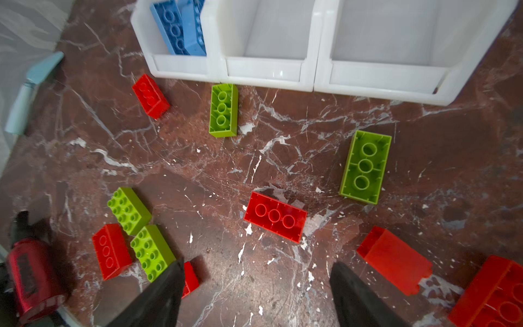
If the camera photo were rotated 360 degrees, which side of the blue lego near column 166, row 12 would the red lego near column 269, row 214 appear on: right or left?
right

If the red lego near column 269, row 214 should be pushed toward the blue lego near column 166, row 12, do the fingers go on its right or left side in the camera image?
right

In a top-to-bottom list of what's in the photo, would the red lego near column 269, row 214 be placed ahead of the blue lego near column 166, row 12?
no

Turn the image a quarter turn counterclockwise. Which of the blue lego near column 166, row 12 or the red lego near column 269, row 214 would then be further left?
the blue lego

